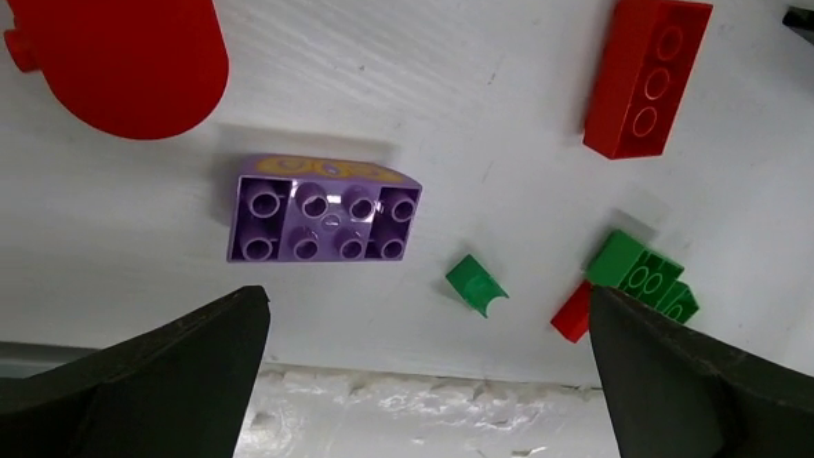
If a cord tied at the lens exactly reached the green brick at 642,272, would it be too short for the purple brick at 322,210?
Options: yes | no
no
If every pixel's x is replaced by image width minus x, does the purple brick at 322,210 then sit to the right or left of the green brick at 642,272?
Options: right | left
right
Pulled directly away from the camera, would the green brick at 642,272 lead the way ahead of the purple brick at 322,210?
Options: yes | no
yes
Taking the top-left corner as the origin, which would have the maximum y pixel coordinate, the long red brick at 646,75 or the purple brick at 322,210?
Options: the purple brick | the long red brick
the purple brick
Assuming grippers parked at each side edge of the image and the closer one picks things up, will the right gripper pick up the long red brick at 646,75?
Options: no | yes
yes
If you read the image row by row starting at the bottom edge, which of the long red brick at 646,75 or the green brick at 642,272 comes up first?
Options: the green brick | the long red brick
the green brick
